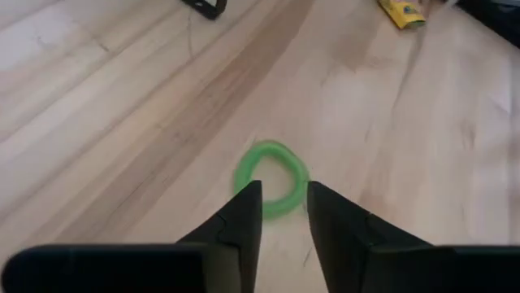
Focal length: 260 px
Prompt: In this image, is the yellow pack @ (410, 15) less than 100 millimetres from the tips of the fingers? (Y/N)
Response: N.

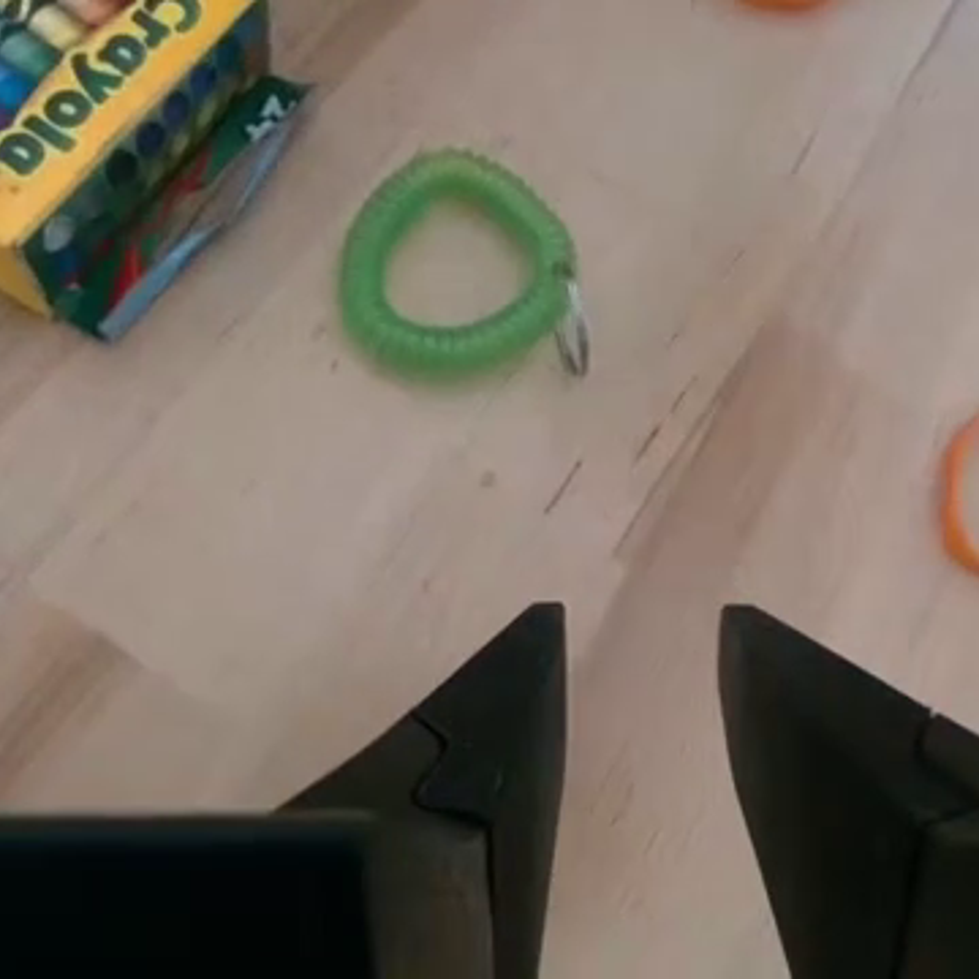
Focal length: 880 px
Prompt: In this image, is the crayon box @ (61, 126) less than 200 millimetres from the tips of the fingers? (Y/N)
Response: Y.

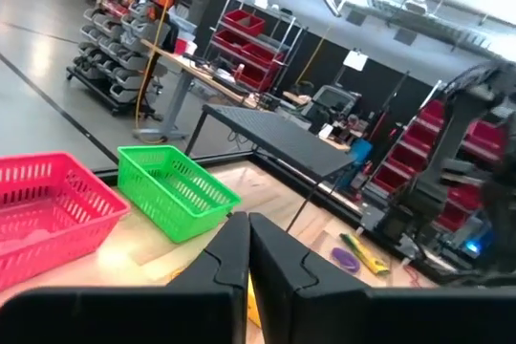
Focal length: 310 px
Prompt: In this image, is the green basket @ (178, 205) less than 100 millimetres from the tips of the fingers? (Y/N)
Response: N.

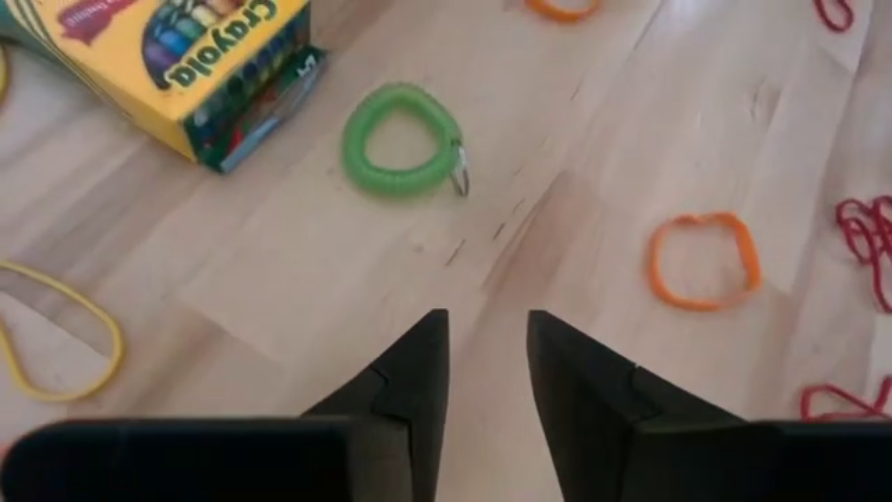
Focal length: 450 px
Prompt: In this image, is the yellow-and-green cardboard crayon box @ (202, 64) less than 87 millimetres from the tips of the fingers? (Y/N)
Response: N.

